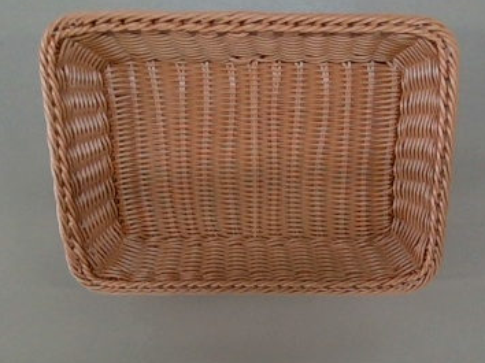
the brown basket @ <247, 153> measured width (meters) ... 0.239
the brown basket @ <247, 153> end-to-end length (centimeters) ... 34.2
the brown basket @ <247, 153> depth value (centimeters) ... 51.2
